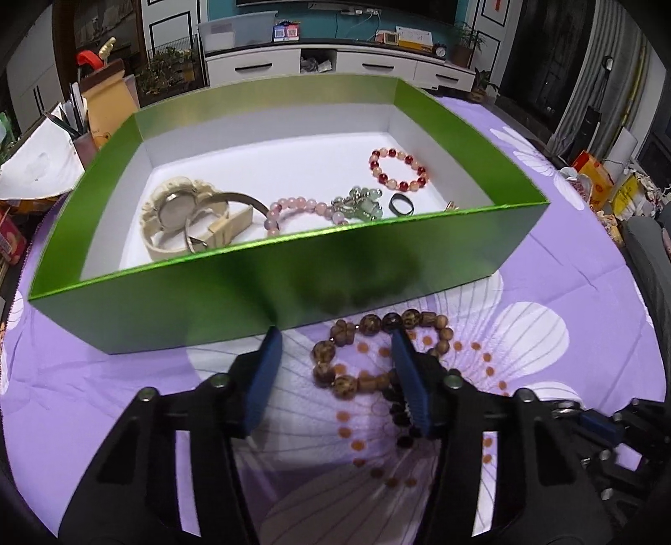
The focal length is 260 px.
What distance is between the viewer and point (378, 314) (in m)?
0.143

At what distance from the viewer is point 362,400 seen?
115 mm

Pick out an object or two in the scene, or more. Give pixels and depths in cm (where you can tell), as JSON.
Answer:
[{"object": "brown wooden bead bracelet", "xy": [357, 350]}, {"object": "pink bead bracelet", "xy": [289, 210]}, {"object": "red bead bracelet", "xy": [396, 170]}, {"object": "brown pen holder", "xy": [107, 105]}, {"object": "green box", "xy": [189, 306], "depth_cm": 8.9}, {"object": "black ring", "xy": [401, 206]}]

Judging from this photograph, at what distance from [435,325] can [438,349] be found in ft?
0.048

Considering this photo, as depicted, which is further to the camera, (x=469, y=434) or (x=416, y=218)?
(x=416, y=218)

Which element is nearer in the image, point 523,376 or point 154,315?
point 154,315

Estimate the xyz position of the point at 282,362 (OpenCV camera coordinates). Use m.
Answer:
(-0.027, 0.050, 0.124)

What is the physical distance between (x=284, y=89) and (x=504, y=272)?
0.815 feet

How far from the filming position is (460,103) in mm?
408

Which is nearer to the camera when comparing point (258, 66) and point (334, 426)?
point (334, 426)

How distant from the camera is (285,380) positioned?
11.8 cm

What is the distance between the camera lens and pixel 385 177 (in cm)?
20.7

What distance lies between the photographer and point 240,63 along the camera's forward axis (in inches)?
45.10

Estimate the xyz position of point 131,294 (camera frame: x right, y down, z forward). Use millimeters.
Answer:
(-75, 11, 72)

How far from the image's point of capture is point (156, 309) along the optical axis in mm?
85

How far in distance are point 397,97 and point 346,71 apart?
63.41 inches

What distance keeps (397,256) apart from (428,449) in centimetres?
10.0

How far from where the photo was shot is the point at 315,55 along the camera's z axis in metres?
1.299
